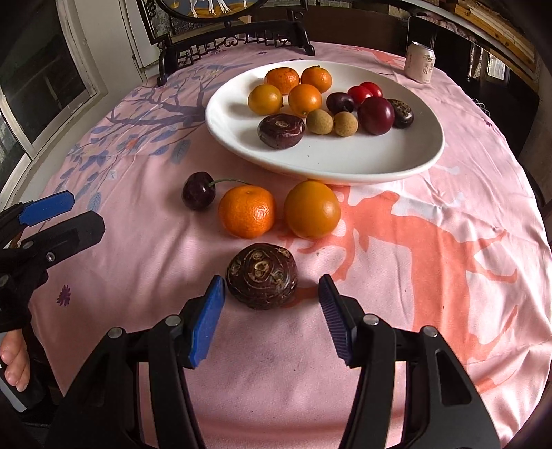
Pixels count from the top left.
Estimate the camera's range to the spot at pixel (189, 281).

13.4 centimeters or so.

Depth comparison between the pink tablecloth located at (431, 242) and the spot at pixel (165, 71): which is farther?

The spot at pixel (165, 71), by depth.

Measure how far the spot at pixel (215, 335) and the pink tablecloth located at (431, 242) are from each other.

It's about 16.7 centimeters.

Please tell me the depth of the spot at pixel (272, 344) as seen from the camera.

11.1 centimeters or so.

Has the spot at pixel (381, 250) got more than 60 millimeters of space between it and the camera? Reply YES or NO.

YES

